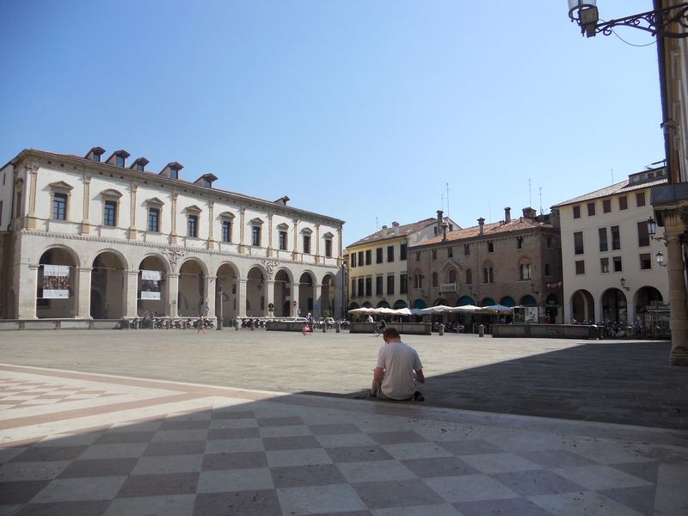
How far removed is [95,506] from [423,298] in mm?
52928

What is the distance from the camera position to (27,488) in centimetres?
366

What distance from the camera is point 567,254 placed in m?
43.5

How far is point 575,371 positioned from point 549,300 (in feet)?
117

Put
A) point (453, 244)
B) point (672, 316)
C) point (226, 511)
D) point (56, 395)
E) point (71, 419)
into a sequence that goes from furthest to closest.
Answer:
point (453, 244)
point (672, 316)
point (56, 395)
point (71, 419)
point (226, 511)

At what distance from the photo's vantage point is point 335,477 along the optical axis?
3930 mm

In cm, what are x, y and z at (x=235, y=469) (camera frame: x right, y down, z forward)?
(-90, 176, 412)

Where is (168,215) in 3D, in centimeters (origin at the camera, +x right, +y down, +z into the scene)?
(-1625, -395, 4619)

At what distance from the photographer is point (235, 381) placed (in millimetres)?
9586

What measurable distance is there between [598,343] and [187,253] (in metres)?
35.9

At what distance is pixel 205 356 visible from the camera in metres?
15.5

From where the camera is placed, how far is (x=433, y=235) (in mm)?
60219

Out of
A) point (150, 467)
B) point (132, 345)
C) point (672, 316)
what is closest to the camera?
point (150, 467)

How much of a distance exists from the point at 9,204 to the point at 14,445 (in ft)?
141

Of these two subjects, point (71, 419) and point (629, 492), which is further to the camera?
point (71, 419)

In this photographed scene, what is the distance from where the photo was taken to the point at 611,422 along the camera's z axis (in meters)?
5.95

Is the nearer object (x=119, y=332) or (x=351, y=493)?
(x=351, y=493)

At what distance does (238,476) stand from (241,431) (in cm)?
147

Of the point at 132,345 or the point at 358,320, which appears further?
the point at 358,320

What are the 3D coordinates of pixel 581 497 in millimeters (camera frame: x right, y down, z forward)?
(1683, 1695, 3520)

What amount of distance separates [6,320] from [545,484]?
36972 millimetres

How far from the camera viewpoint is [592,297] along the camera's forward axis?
137 feet

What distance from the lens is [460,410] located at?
664 centimetres
